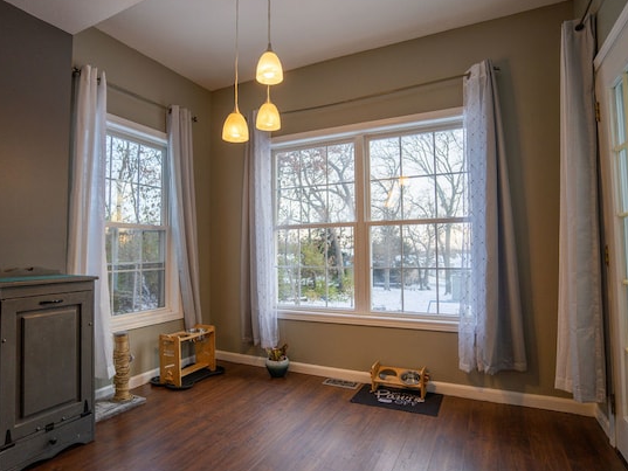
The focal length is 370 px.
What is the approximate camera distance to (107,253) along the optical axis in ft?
10.3

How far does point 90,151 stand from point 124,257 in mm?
985

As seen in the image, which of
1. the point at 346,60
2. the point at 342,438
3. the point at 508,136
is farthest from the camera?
the point at 346,60

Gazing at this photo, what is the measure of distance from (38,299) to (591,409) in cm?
363

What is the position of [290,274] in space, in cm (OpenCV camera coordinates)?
(-24, 39, 383)

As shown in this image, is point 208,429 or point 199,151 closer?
point 208,429

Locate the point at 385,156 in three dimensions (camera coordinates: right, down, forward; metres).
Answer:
(0.65, -0.73, 3.44)

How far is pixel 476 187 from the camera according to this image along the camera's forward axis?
2.90 meters

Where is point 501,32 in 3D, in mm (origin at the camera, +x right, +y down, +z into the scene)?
(1479, -1613, 2983)

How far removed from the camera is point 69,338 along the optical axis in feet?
7.20

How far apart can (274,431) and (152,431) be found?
0.81 meters

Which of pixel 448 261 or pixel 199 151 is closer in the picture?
pixel 448 261

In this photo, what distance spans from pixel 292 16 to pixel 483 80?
157cm

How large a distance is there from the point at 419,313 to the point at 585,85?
6.61ft

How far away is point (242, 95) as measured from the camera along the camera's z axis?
404 centimetres

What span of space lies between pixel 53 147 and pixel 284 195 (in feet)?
6.67

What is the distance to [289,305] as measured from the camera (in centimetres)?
381

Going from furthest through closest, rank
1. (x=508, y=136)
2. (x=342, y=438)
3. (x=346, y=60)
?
(x=346, y=60), (x=508, y=136), (x=342, y=438)

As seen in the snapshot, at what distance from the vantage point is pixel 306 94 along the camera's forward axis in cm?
371

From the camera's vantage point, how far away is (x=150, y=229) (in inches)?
139

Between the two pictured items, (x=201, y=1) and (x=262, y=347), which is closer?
(x=201, y=1)

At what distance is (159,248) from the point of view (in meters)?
3.65

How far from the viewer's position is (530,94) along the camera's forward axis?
9.48 feet
